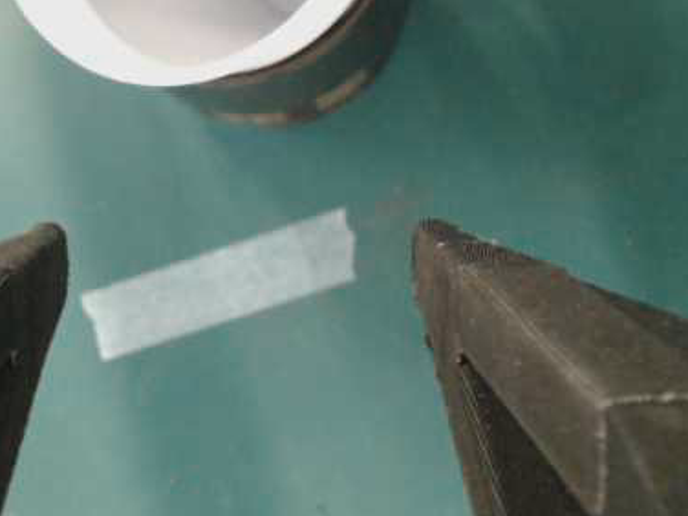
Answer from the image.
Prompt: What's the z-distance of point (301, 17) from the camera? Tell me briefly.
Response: 21.1cm or so.

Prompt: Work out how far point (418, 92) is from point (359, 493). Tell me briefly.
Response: Approximately 10.0cm.

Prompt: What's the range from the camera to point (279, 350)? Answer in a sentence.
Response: The depth is 29.7cm.

